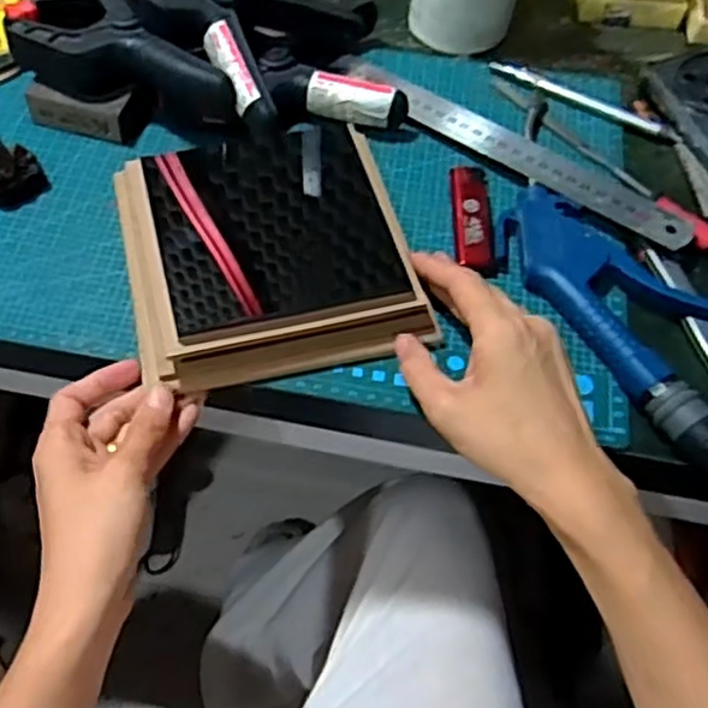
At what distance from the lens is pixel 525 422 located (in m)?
0.386

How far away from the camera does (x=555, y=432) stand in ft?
1.267

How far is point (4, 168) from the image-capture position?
0.470 m

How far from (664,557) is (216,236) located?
94.6 centimetres

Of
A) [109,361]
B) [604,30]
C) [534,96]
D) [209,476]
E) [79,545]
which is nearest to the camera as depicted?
[79,545]

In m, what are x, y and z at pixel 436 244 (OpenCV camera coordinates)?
(0.048, -0.067, 0.498)

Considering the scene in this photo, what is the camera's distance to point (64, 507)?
35.6 cm

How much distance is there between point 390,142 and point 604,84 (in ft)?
0.557

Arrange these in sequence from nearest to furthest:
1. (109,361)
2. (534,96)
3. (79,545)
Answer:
(79,545) < (109,361) < (534,96)

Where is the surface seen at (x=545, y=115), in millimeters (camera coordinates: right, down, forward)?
(128, -164, 565)

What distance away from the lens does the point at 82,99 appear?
51.3 centimetres

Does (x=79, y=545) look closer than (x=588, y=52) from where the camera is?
Yes

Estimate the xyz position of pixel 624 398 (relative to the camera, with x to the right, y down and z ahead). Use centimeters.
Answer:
(14.7, 2.6, 45.0)

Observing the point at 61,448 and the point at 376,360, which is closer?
the point at 61,448

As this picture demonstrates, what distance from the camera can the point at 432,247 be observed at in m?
0.496

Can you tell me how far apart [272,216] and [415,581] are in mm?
695

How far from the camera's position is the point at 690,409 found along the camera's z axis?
42.8cm

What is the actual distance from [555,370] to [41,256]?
309 mm

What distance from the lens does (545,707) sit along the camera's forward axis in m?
1.020

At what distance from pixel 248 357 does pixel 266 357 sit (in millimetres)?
10

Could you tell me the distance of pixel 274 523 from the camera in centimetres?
114.2

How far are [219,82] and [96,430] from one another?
22.7 cm

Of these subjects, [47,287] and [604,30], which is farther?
[604,30]
